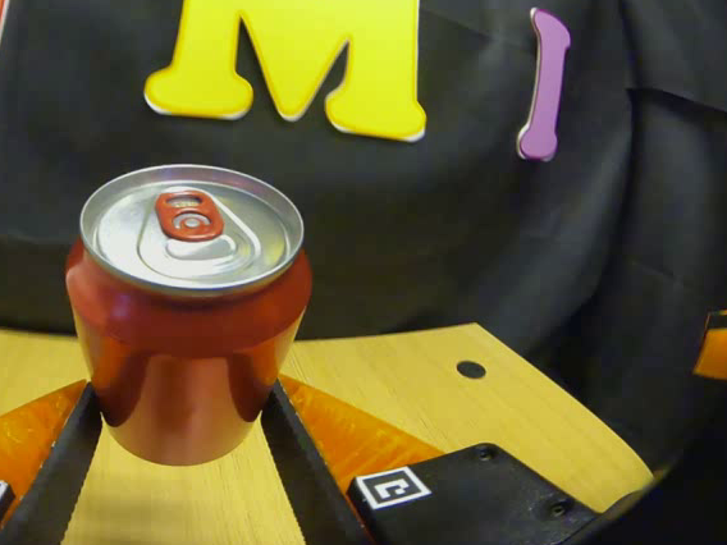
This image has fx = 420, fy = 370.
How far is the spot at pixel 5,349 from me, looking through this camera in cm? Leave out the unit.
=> 36.9
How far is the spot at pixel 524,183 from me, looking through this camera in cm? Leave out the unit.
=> 68.4
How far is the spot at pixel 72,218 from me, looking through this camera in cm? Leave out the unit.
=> 35.7
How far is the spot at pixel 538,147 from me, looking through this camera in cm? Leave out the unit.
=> 64.6
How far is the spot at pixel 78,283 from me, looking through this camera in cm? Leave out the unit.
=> 7.4
